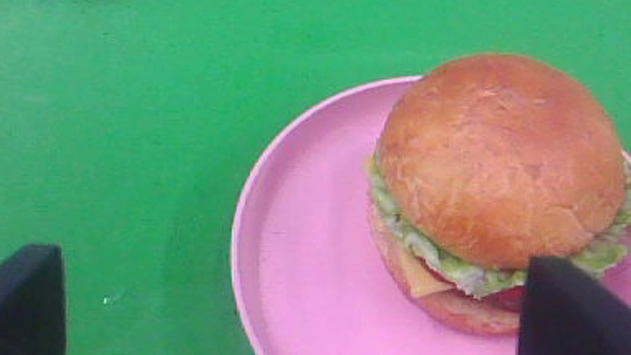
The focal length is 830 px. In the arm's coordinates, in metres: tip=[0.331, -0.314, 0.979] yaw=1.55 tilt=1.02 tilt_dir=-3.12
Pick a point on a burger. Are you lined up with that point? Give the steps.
Burger: pixel (499, 189)
Where the gripper would land if lowered straight down: below the image
Gap right in the image ~ 0.066 m
Gap up in the image ~ 0.106 m
Image right, in the arm's axes = (cos(yaw), sin(yaw)) = (cos(1.55), sin(1.55)) = (0.021, 1.000)
Image up, in the arm's axes = (-sin(yaw), cos(yaw)) = (-1.000, 0.021)
Move = gap right * image right + gap up * image up = 0.066 * (0.021, 1.000) + 0.106 * (-1.000, 0.021) = (-0.105, 0.068) m
Target = tip + move = (0.331, -0.314) + (-0.105, 0.068) = (0.226, -0.246) m
Length of the move = sqrt((-0.105)**2 + 0.068**2) = 0.125 m
Lined up (within 0.02 m)? 0.125 >= 0.02, so no
